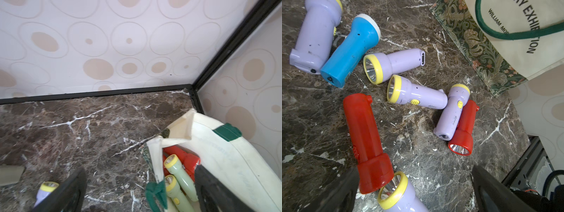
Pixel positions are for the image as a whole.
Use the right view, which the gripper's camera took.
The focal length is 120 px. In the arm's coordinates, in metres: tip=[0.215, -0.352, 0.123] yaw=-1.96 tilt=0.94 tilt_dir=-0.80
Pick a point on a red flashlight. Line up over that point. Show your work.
Red flashlight: pixel (365, 135)
Spot straight below the gripper: (388, 165)
Gap right in the picture: about -0.031 m
Gap up in the picture: about 0.035 m
Picture right, in the arm's axes = (cos(yaw), sin(yaw)) = (cos(-1.96), sin(-1.96)) = (-0.379, -0.925)
Picture up, in the arm's axes = (-sin(yaw), cos(yaw)) = (0.925, -0.379)
Move = gap right * picture right + gap up * picture up = -0.031 * (-0.379, -0.925) + 0.035 * (0.925, -0.379) = (0.044, 0.015) m
New position = tip + move = (0.215, -0.352) + (0.044, 0.015) = (0.259, -0.337) m
Distance to move = sqrt(0.044^2 + 0.015^2) = 0.046 m
Lined up to begin with (within 0.02 m)? 0.046 >= 0.02, so no
